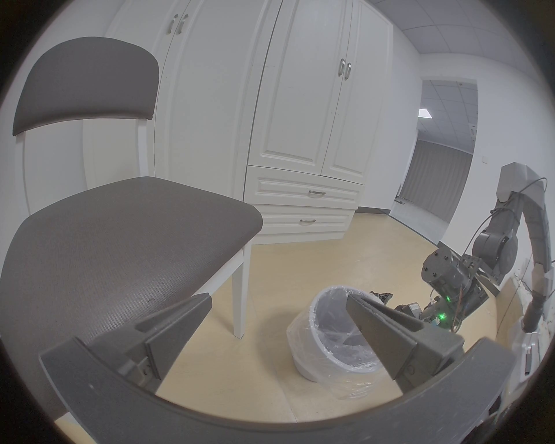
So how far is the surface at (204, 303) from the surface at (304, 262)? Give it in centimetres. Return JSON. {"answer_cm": 77.6}
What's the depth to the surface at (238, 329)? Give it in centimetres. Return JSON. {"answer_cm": 37.3}
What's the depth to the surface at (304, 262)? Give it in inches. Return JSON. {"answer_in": 32.0}
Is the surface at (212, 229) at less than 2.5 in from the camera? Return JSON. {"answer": false}
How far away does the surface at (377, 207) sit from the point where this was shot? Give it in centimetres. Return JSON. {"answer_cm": 199.4}
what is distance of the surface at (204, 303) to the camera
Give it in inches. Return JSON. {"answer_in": 3.2}
